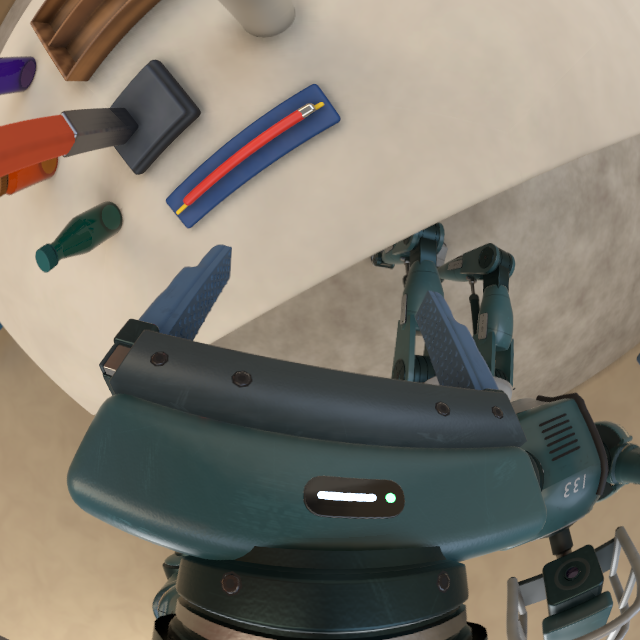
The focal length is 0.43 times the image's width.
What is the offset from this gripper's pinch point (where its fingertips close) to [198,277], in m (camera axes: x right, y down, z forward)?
(-0.057, 0.003, -0.043)

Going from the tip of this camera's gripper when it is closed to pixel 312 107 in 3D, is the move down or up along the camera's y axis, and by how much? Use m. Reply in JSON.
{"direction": "up", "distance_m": 0.219}

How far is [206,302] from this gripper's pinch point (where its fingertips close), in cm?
6.7

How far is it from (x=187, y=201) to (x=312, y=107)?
0.652 feet

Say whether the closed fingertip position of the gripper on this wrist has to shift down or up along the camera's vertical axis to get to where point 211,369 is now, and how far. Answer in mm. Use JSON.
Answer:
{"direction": "down", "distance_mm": 32}

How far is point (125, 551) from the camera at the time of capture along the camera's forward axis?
5.489 ft

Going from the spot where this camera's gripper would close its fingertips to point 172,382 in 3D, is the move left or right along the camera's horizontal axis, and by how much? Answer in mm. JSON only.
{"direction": "left", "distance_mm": 38}

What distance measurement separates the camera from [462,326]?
0.13m

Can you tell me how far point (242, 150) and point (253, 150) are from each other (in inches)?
0.53

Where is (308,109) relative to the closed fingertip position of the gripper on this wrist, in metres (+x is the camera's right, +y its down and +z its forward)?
(-0.018, -0.217, 0.100)

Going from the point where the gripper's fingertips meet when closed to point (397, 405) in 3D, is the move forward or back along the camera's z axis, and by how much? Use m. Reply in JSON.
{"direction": "back", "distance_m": 0.088}

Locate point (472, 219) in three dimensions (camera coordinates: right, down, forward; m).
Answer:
(0.704, -0.464, 1.092)

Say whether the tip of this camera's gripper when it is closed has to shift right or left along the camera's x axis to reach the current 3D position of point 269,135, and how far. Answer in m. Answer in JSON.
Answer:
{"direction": "left", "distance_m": 0.064}

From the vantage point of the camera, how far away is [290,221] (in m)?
0.36

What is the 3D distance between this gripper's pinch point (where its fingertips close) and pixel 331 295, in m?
1.23

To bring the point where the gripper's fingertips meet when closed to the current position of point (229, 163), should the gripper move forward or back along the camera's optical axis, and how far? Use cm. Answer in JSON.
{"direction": "forward", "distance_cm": 13.9}

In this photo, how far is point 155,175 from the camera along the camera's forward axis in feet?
1.03

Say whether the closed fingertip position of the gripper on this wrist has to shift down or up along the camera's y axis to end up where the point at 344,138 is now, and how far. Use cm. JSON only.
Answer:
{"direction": "up", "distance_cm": 20.3}

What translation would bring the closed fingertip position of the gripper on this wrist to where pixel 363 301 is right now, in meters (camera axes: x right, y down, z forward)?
(0.214, -0.073, 1.239)
